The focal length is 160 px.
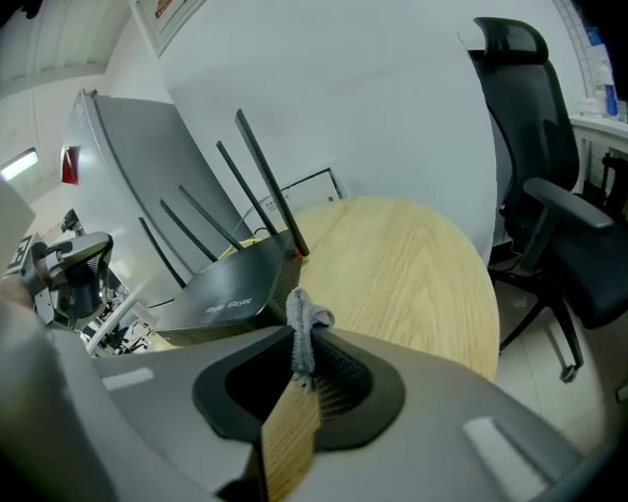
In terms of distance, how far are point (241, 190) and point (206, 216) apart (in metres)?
0.30

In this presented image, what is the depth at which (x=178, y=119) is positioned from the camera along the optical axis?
0.48 m

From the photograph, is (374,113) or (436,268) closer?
(436,268)

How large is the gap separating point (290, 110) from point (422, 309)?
481 mm

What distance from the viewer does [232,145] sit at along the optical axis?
41.5cm

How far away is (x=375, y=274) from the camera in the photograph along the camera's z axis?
15.2 cm

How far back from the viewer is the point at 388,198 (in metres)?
0.28

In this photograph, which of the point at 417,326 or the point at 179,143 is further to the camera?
the point at 179,143

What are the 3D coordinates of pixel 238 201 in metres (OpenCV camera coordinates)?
(-0.273, -0.178, 0.540)

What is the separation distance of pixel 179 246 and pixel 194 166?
38.7 centimetres

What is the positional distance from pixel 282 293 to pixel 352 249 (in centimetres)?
10.4

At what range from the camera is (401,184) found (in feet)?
1.27

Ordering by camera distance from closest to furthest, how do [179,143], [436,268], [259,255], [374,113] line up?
[436,268], [259,255], [374,113], [179,143]

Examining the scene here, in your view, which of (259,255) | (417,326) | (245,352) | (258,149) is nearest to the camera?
(245,352)

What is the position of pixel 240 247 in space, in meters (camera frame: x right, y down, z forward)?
(-0.136, -0.007, 0.284)

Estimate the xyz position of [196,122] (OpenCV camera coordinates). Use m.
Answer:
(-0.387, -0.426, 0.377)

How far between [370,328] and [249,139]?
0.21m

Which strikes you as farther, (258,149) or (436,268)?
(258,149)

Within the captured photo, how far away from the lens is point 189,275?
42.1 cm

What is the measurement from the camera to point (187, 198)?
0.24 meters

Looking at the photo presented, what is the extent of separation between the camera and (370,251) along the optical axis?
18.3 cm

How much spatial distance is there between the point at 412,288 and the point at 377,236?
0.09m

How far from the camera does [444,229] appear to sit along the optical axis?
0.502 feet
